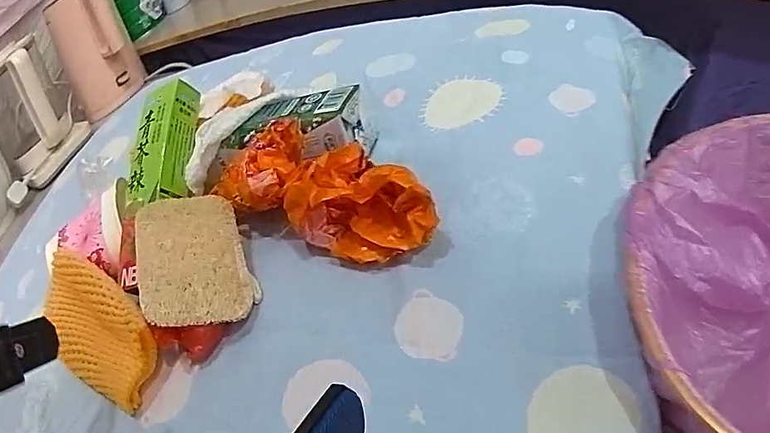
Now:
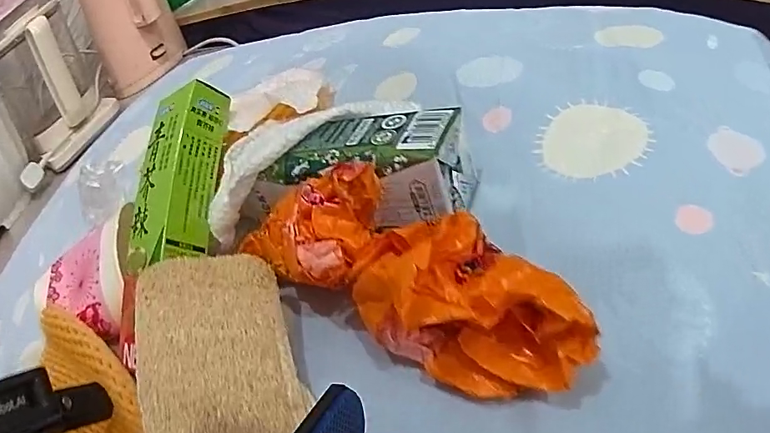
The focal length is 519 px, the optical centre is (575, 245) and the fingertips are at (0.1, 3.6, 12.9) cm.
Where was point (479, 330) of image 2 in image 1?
[359, 209]
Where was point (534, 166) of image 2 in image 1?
[418, 125]
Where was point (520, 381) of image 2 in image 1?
[388, 245]
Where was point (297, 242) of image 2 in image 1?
[247, 175]
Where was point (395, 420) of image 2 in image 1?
[311, 289]
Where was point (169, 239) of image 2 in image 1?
[161, 187]
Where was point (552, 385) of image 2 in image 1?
[409, 246]
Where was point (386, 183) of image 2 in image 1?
[308, 137]
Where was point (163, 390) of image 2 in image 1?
[155, 274]
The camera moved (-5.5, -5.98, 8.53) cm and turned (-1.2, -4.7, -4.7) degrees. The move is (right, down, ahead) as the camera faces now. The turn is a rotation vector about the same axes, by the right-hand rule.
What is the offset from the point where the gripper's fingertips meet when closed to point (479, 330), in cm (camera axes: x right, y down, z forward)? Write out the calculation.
Same point in image 1: (359, 209)
Lens distortion: small
Without the rotation = (359, 209) rotated by (1.2, 4.7, 4.7) degrees = (411, 184)
Parallax in y = 184 - 330 = -146 px
Pixels from centre = 184 - 245 = -61 px
Depth = (focal length * move down - pixels from centre * move ahead) / parallax = (519 * (-5.98) - (-61) * 8.53) / (-146) = (-3103.62 - (-520.33)) / (-146) = -2583.29 / (-146) = 17.7 cm
Right of the camera = (x - centre x) * depth / focal length = (479 - 575) * 17.7 / 519 = -3.3 cm
Down from the camera = (y - centre y) * depth / focal length = (330 - 245) * 17.7 / 519 = 2.9 cm
Offset = (right, down, depth) - fingertips = (-3.3, 2.9, 17.7) - (0.1, 3.6, 12.9) = (-3.4, -0.7, 4.8) cm
Would closing now pinch that exact spot? no
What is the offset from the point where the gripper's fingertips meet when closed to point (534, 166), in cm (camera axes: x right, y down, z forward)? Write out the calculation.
Same point in image 1: (418, 125)
Lens distortion: too large to triangulate
Depth: about 27.6 cm
Right of the camera = (x - centre x) * depth / focal length = (534 - 575) * 27.6 / 519 = -2.2 cm
Down from the camera = (y - centre y) * depth / focal length = (166 - 245) * 27.6 / 519 = -4.2 cm
Offset = (right, down, depth) - fingertips = (-2.2, -4.2, 27.6) - (0.1, 3.6, 12.9) = (-2.3, -7.8, 14.7) cm
Would closing now pinch that exact spot? no
